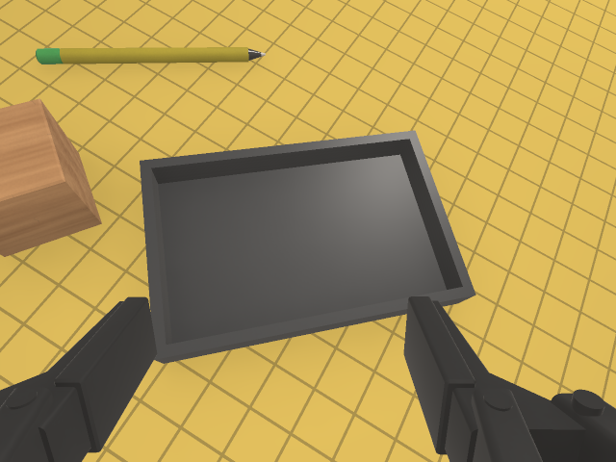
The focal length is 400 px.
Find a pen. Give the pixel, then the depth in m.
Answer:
(145, 55), 0.227 m

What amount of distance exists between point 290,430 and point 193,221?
10.4cm

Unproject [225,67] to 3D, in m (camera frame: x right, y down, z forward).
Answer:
(-0.049, -0.097, 0.240)

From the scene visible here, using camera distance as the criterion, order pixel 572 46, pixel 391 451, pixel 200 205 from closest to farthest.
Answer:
pixel 391 451 → pixel 200 205 → pixel 572 46

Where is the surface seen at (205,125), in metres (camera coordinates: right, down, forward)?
(-0.057, -0.058, 0.223)

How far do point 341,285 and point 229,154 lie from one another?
0.274 ft

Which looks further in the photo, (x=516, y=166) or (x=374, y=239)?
(x=516, y=166)

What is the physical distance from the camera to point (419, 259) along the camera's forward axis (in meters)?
0.204

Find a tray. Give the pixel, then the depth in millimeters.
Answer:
(293, 242), 199 millimeters

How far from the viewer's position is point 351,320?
0.566ft

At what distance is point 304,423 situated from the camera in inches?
6.75

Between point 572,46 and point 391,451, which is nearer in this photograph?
point 391,451

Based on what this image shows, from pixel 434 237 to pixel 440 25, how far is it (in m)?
0.164

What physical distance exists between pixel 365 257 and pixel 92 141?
0.153 metres

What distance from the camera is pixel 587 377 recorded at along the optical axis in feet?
0.637

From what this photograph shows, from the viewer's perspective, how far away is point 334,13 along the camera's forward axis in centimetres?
26.9

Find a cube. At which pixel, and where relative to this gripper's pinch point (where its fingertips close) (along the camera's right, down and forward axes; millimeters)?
[39,181], offset (-94, -45, 45)

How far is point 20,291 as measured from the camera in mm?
178

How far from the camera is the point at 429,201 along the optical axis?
203 millimetres

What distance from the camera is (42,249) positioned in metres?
0.186
